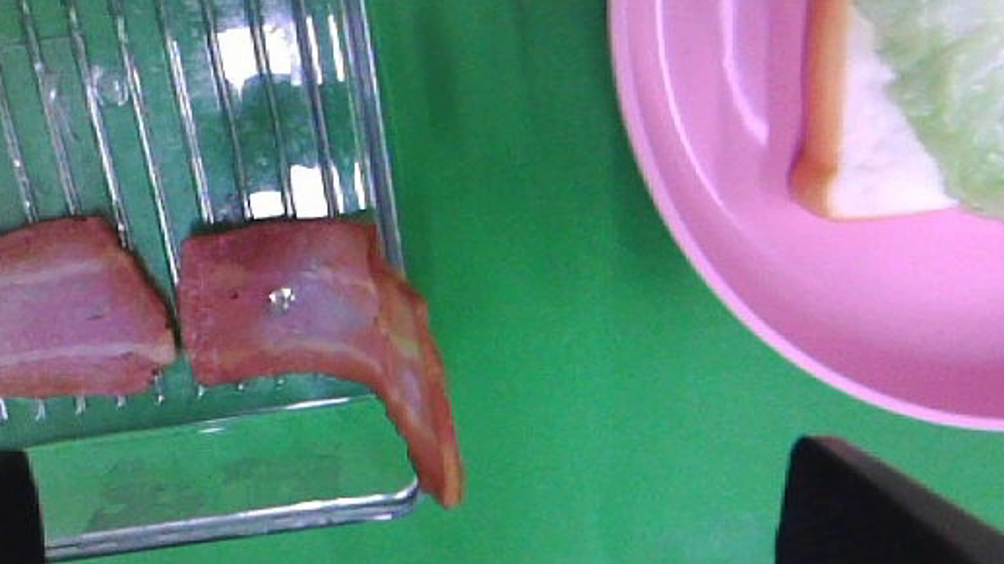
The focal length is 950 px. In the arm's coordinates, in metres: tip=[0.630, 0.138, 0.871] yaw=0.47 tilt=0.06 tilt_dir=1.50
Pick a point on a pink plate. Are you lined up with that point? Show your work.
Pink plate: pixel (902, 311)
Going straight down, the gripper lands at: (392, 314)
Offset right in the picture ~ 0.131 m
Offset up in the picture ~ -0.017 m
Picture right, in the arm's axes = (cos(yaw), sin(yaw)) = (cos(0.47), sin(0.47)) = (0.892, 0.453)
Picture up, in the arm's axes = (-sin(yaw), cos(yaw)) = (-0.453, 0.892)
Move = offset right * picture right + offset up * picture up = 0.131 * (0.892, 0.453) + (-0.017) * (-0.453, 0.892) = (0.125, 0.044) m
Goal = tip + move = (0.630, 0.138) + (0.125, 0.044) = (0.755, 0.182) m
Distance to move = sqrt(0.125**2 + 0.044**2) = 0.133 m
Lined up (within 0.02 m)? 0.133 >= 0.02, so no
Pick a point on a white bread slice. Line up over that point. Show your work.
White bread slice: pixel (863, 165)
Going straight down, the gripper lands at: (392, 314)
Offset right in the picture ~ 0.111 m
Offset up in the picture ~ 0.021 m
Picture right, in the arm's axes = (cos(yaw), sin(yaw)) = (cos(0.47), sin(0.47)) = (0.892, 0.453)
Picture up, in the arm's axes = (-sin(yaw), cos(yaw)) = (-0.453, 0.892)
Move = offset right * picture right + offset up * picture up = 0.111 * (0.892, 0.453) + 0.021 * (-0.453, 0.892) = (0.089, 0.069) m
Goal = tip + move = (0.630, 0.138) + (0.089, 0.069) = (0.719, 0.207) m
Distance to move = sqrt(0.089**2 + 0.069**2) = 0.113 m
Lined up already (within 0.02 m)? 0.113 >= 0.02, so no
